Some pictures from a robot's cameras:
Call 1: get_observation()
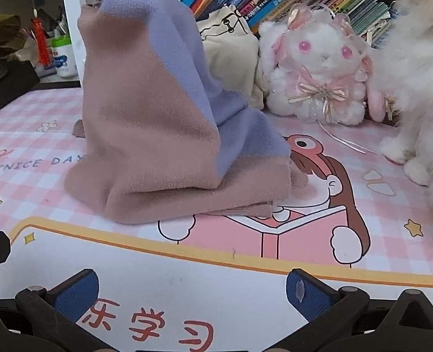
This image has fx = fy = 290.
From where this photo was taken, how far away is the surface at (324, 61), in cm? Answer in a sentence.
The surface at (324, 61) lies at roughly 36.7 cm from the camera.
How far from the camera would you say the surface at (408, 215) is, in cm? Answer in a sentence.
From the viewpoint of this photo, the surface at (408, 215) is 27.7 cm away.
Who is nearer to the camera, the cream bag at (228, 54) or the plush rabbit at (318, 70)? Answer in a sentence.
The cream bag at (228, 54) and the plush rabbit at (318, 70) differ in depth, and the closer of them is the plush rabbit.
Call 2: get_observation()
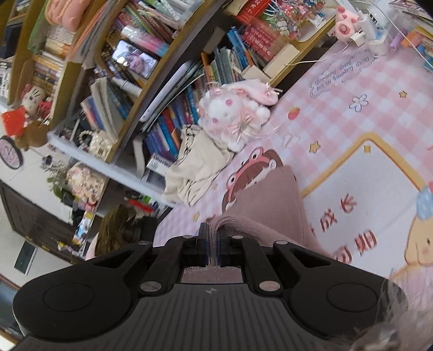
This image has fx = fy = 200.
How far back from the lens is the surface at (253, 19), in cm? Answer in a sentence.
The surface at (253, 19) appears at a camera distance of 42.8 cm.
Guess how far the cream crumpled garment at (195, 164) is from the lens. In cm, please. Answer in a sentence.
From the viewpoint of this photo, the cream crumpled garment at (195, 164) is 65.3 cm away.
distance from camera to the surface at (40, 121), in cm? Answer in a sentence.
The surface at (40, 121) appears at a camera distance of 54.4 cm.
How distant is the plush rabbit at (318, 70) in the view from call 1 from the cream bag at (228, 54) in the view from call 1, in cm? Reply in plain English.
Straight-line distance, the cream bag at (228, 54) in the view from call 1 to the plush rabbit at (318, 70) in the view from call 1: 14.6 cm.
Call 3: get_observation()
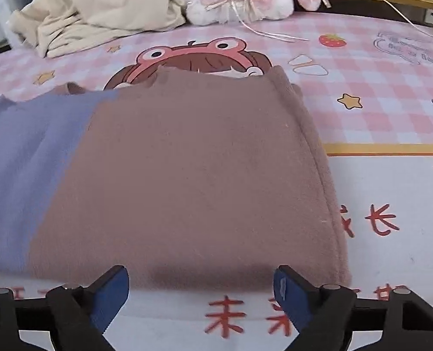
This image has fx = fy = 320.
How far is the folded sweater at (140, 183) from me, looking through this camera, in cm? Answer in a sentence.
Measured from the camera, the folded sweater at (140, 183) is 21.9 cm away.
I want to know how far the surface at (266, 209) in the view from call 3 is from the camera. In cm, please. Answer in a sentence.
The surface at (266, 209) in the view from call 3 lies at roughly 19.0 cm from the camera.
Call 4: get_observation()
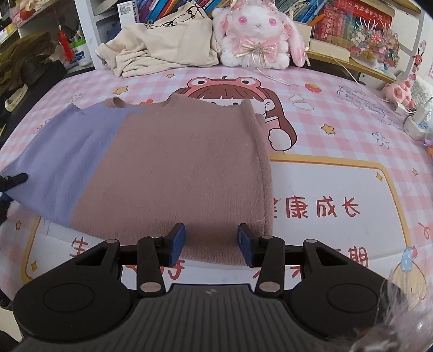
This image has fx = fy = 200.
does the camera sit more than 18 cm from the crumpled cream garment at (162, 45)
Yep
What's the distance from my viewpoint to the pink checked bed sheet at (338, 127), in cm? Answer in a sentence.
From the lens, the pink checked bed sheet at (338, 127) is about 28.0 cm away.
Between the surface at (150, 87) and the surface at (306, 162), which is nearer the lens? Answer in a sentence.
Weighing the surface at (306, 162) against the surface at (150, 87) for camera distance, the nearer is the surface at (306, 162).
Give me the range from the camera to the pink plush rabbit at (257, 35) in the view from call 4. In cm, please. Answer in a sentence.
The depth of the pink plush rabbit at (257, 35) in the view from call 4 is 32.6 cm.
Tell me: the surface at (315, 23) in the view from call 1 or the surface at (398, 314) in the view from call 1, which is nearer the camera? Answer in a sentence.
Between the surface at (398, 314) in the view from call 1 and the surface at (315, 23) in the view from call 1, the nearer to the camera turns out to be the surface at (398, 314) in the view from call 1.
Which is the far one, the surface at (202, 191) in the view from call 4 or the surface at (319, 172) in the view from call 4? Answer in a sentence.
In terms of distance to the camera, between the surface at (202, 191) in the view from call 4 and the surface at (319, 172) in the view from call 4 the larger belongs to the surface at (319, 172) in the view from call 4.
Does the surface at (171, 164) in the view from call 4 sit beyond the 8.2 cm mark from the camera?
Yep
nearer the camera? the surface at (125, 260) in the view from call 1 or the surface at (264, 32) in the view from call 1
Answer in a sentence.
Of the surface at (125, 260) in the view from call 1 and the surface at (264, 32) in the view from call 1, the one in front from the camera's view is the surface at (125, 260) in the view from call 1.
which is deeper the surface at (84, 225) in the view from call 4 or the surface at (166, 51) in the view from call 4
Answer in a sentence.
Comparing how far the surface at (84, 225) in the view from call 4 and the surface at (166, 51) in the view from call 4 are from the camera, the farther is the surface at (166, 51) in the view from call 4.
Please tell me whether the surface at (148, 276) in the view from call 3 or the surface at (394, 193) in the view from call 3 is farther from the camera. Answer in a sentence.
From the camera's viewpoint, the farther of the surface at (148, 276) in the view from call 3 and the surface at (394, 193) in the view from call 3 is the surface at (394, 193) in the view from call 3.
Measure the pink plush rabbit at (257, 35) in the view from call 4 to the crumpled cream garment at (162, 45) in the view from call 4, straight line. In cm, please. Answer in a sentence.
The pink plush rabbit at (257, 35) in the view from call 4 and the crumpled cream garment at (162, 45) in the view from call 4 sit about 21.9 cm from each other.
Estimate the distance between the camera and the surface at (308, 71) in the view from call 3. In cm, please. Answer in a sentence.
The surface at (308, 71) in the view from call 3 has a depth from the camera of 33.6 cm.
